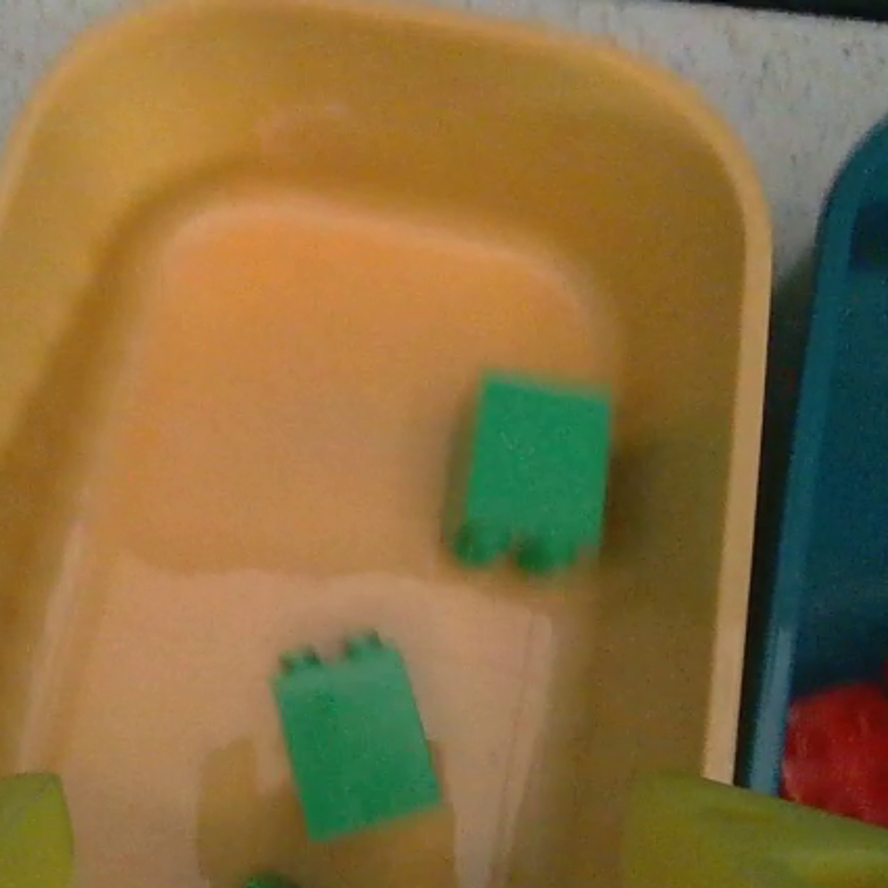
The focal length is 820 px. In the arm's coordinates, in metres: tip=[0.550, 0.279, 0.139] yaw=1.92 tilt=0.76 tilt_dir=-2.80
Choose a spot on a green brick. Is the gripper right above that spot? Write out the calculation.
Green brick: at (533, 448)
Going straight down, the gripper lands at: (338, 789)
Gap right in the image: about 0.046 m
Gap up in the image: about 0.076 m
Image right, in the arm's axes = (cos(yaw), sin(yaw)) = (cos(1.92), sin(1.92)) = (-0.342, 0.940)
Image up, in the arm's axes = (-sin(yaw), cos(yaw)) = (-0.940, -0.342)
Move = gap right * image right + gap up * image up = 0.046 * (-0.342, 0.940) + 0.076 * (-0.940, -0.342) = (-0.087, 0.017) m
Goal = tip + move = (0.550, 0.279) + (-0.087, 0.017) = (0.463, 0.296) m
Distance to move = sqrt((-0.087)^2 + 0.017^2) = 0.089 m
Lined up (within 0.02 m)? 0.089 >= 0.02, so no
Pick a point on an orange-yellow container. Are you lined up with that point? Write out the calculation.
Orange-yellow container: at (270, 228)
Going straight down, the gripper lands at: (338, 789)
Gap right in the image: about -0.019 m
Gap up in the image: about 0.154 m
Image right, in the arm's axes = (cos(yaw), sin(yaw)) = (cos(1.92), sin(1.92)) = (-0.342, 0.940)
Image up, in the arm's axes = (-sin(yaw), cos(yaw)) = (-0.940, -0.342)
Move = gap right * image right + gap up * image up = -0.019 * (-0.342, 0.940) + 0.154 * (-0.940, -0.342) = (-0.138, -0.071) m
Goal = tip + move = (0.550, 0.279) + (-0.138, -0.071) = (0.412, 0.208) m
Distance to move = sqrt((-0.138)^2 + (-0.071)^2) = 0.155 m
Lined up (within 0.02 m)? 0.155 >= 0.02, so no
